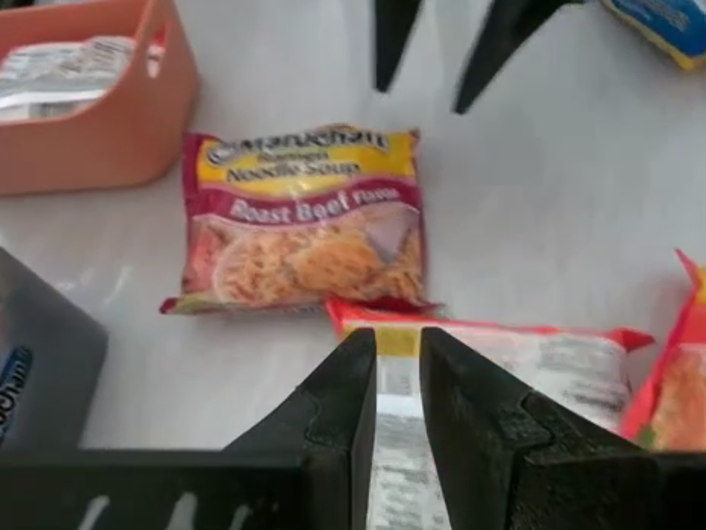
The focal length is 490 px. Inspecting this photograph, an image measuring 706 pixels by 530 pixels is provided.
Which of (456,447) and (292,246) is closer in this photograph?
(456,447)

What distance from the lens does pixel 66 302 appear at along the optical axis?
251mm

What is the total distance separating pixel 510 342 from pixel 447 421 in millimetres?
133

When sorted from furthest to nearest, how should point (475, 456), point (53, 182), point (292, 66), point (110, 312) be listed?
1. point (292, 66)
2. point (53, 182)
3. point (110, 312)
4. point (475, 456)

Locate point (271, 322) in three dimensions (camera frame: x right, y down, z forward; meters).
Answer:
(-0.044, 0.031, 0.266)

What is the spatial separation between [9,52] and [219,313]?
0.28 metres

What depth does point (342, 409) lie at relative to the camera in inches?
2.65

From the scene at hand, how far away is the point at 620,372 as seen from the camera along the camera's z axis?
202 millimetres

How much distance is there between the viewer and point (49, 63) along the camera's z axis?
0.33 metres

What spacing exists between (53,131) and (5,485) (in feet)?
0.91

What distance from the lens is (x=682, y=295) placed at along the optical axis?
23.3cm

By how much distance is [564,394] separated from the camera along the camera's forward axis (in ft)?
0.63

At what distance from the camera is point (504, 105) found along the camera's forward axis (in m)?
0.30

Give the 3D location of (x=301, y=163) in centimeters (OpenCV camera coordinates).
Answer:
(-2.7, -5.3, 25.9)

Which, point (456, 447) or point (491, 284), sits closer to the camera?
point (456, 447)

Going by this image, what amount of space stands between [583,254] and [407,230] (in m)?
0.09

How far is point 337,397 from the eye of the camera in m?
0.07

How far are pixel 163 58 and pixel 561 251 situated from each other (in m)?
0.26

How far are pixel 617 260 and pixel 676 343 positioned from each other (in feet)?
0.21

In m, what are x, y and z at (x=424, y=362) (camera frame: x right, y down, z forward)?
(0.014, 0.020, 0.099)

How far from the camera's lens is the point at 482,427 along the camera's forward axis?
0.222ft

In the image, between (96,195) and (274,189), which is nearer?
(274,189)

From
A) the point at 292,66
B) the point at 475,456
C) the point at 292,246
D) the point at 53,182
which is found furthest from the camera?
the point at 292,66
